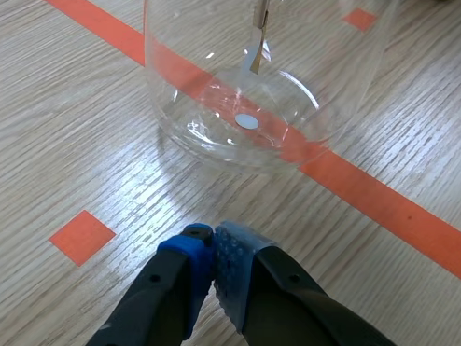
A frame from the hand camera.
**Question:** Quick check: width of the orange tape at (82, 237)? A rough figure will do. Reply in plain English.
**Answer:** The orange tape at (82, 237) is roughly 2 cm across.

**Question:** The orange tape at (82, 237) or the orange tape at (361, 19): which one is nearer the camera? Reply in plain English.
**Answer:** Between the orange tape at (361, 19) and the orange tape at (82, 237), the nearer to the camera turns out to be the orange tape at (82, 237).

